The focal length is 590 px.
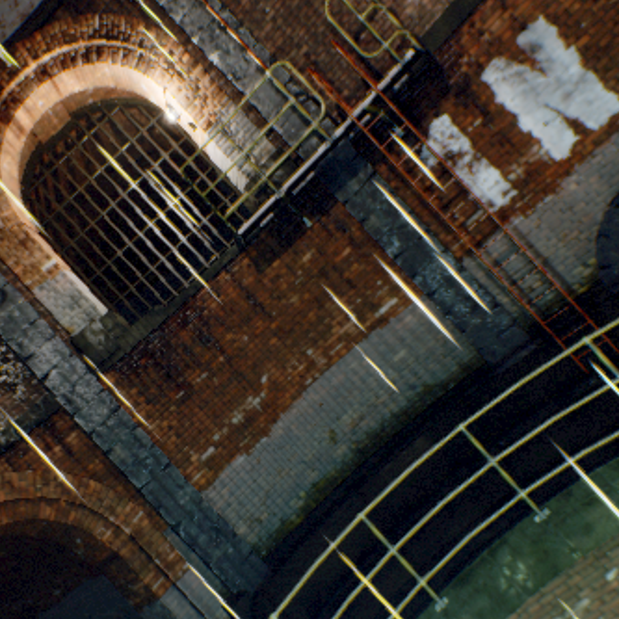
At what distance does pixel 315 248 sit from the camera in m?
10.0

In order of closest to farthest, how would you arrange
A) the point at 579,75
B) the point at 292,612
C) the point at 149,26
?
the point at 292,612 < the point at 579,75 < the point at 149,26

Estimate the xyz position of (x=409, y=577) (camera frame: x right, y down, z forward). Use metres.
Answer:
(1.18, 3.26, 7.10)

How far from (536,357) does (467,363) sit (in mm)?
988

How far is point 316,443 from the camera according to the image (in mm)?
9860

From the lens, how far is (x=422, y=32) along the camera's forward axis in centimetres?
919

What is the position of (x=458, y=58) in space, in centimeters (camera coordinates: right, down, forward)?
(193, -336, 915)

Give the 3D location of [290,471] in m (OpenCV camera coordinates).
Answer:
(-0.34, 2.72, 9.68)

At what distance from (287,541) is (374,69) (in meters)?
7.31

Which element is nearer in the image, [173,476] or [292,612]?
[292,612]

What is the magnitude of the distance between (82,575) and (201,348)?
5267 millimetres

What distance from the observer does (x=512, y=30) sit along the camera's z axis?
28.9ft

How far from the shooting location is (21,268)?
29.9ft

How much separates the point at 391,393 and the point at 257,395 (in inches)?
86.7

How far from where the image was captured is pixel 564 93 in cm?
885

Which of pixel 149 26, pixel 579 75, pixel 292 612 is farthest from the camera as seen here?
pixel 149 26

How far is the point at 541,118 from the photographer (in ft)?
29.6

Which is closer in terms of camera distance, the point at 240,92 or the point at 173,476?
the point at 173,476

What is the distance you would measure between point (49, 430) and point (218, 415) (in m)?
2.71

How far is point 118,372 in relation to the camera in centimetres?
927

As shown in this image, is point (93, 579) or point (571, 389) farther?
point (93, 579)

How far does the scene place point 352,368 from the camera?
10.1 meters

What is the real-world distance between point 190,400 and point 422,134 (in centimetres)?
536
